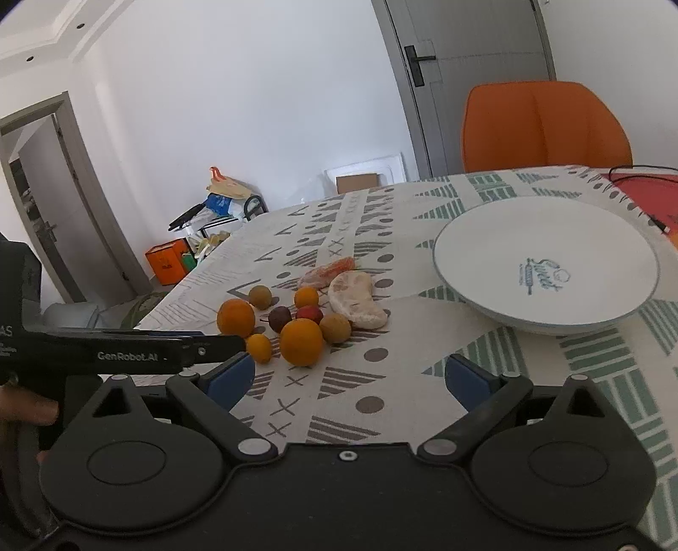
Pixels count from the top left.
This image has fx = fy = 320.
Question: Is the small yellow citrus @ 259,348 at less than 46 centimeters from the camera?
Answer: Yes.

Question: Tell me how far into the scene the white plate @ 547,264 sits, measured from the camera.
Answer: 25.3 centimeters.

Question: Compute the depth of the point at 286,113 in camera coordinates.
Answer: 162.4 centimeters.

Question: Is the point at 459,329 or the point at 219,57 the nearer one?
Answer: The point at 459,329.

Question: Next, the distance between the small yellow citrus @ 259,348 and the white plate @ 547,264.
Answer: 27.2 centimeters.

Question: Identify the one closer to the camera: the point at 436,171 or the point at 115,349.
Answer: The point at 115,349.

